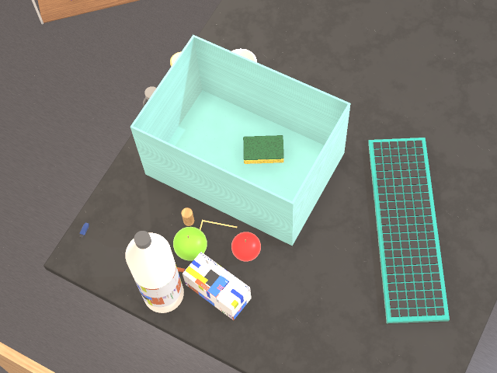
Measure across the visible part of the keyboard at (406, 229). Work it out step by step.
Real size ≈ 13.1 cm
Edge pixels: (377, 233), (436, 227)
Size in the image = √((436 − 377)² + (233 − 227)²) = 59 px
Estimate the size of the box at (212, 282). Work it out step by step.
Real size ≈ 14.3 cm
Edge pixels: (189, 265), (244, 306)
Size in the image = √((244 − 189)² + (306 − 265)²) = 69 px
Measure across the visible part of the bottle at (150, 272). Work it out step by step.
Real size ≈ 8.3 cm
Edge pixels: (133, 278), (174, 264)
Size in the image = √((174 − 133)² + (278 − 264)²) = 43 px
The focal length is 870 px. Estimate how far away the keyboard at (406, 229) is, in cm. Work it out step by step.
Depth = focal length × real size / size in the image = 870 × 13.1 / 59 = 193.2 cm
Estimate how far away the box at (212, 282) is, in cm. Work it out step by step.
Depth = focal length × real size / size in the image = 870 × 14.3 / 69 = 180.3 cm
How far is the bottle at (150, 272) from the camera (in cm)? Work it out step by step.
Depth = focal length × real size / size in the image = 870 × 8.3 / 43 = 167.9 cm
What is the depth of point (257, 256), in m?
1.878
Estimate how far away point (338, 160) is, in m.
1.976
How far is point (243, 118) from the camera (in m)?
2.055
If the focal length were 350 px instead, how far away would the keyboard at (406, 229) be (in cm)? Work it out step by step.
Depth = focal length × real size / size in the image = 350 × 13.1 / 59 = 77.7 cm
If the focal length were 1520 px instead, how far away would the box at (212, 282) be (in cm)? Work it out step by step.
Depth = focal length × real size / size in the image = 1520 × 14.3 / 69 = 315.0 cm
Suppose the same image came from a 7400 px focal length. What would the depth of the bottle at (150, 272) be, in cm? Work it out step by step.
Depth = focal length × real size / size in the image = 7400 × 8.3 / 43 = 1428.4 cm
